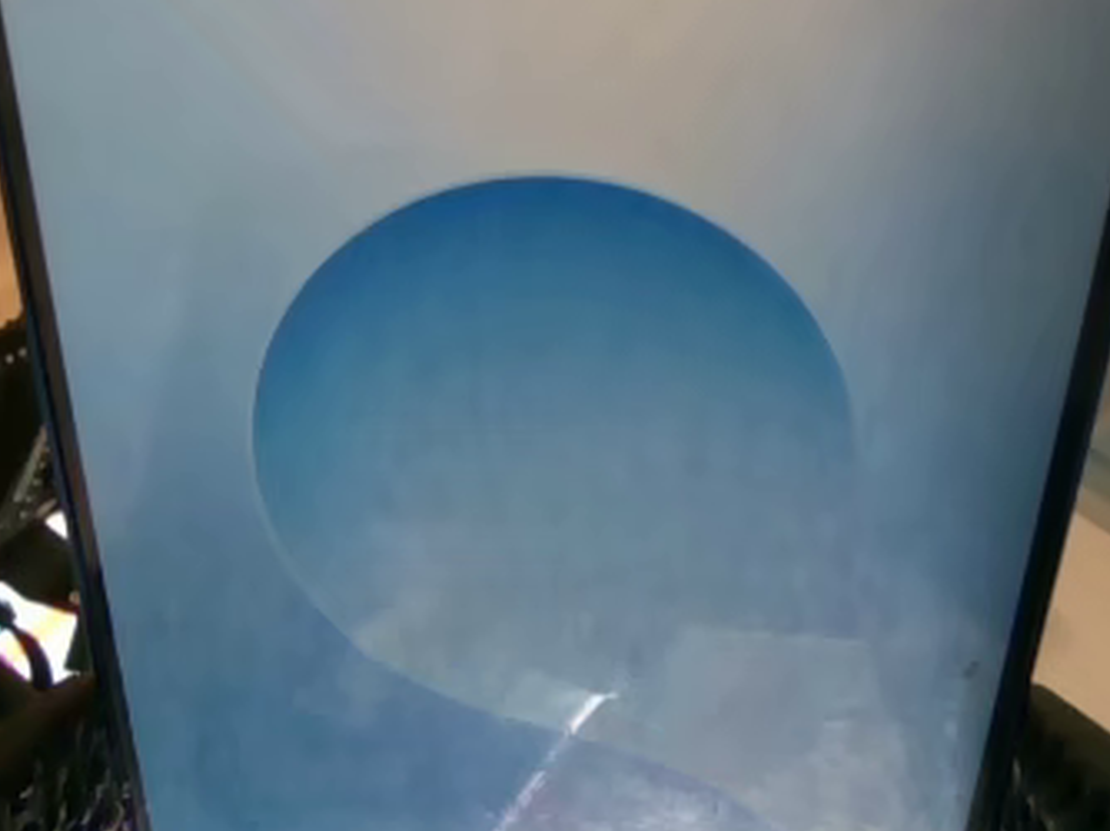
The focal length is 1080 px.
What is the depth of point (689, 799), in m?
0.094
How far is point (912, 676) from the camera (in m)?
0.088
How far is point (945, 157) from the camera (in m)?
0.074
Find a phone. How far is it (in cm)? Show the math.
Location: (583, 91)
Edges: (38, 355), (1105, 355)
Span in the image = 1105 − 38 = 1067 px
Real span ≈ 7.9 cm
Distance from the camera = focal length × real span ÷ span in the image = 1080 × 7.9 ÷ 1067 = 8.0 cm
